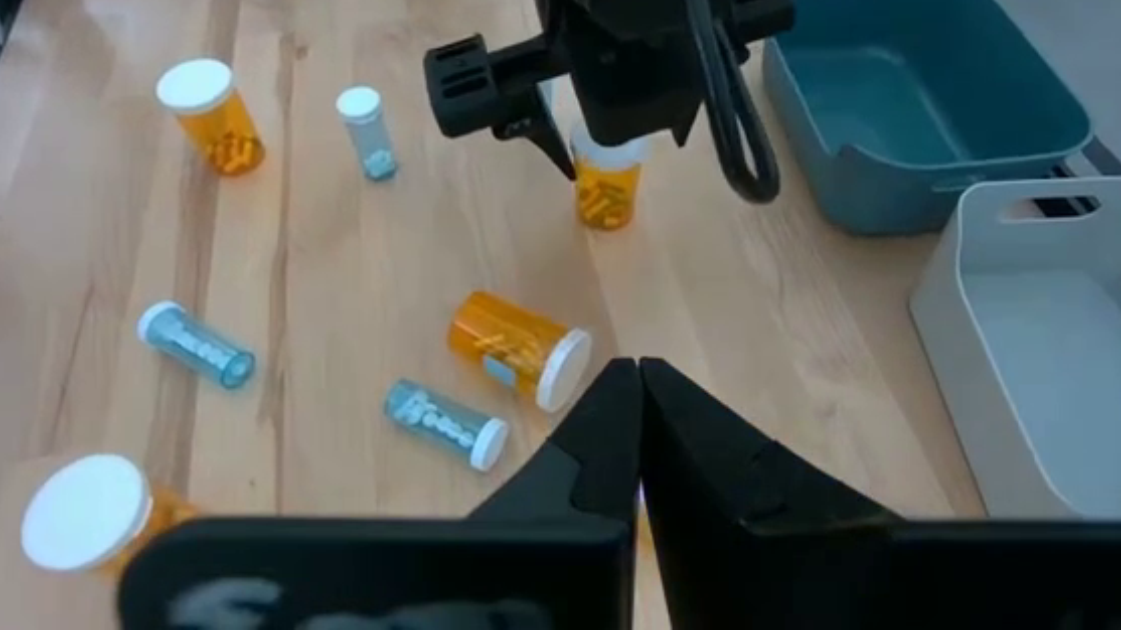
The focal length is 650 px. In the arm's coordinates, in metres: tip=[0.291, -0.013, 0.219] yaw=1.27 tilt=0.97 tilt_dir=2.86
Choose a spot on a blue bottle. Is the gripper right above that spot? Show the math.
Blue bottle: pixel (186, 339)
Spot straight below the gripper: (606, 600)
Gap right in the image ≈ -0.224 m
Gap up in the image ≈ 0.125 m
Image right, in the arm's axes = (cos(yaw), sin(yaw)) = (cos(1.27), sin(1.27)) = (0.296, 0.955)
Image up, in the arm's axes = (-sin(yaw), cos(yaw)) = (-0.955, 0.296)
Move = gap right × image right + gap up × image up = -0.224 × (0.296, 0.955) + 0.125 × (-0.955, 0.296) = (-0.186, -0.177) m
Goal = tip + move = (0.291, -0.013) + (-0.186, -0.177) = (0.105, -0.190) m
Length of the move = √((-0.186)² + (-0.177)²) = 0.257 m
Lined up (within 0.02 m)? 0.257 ≥ 0.02, so no
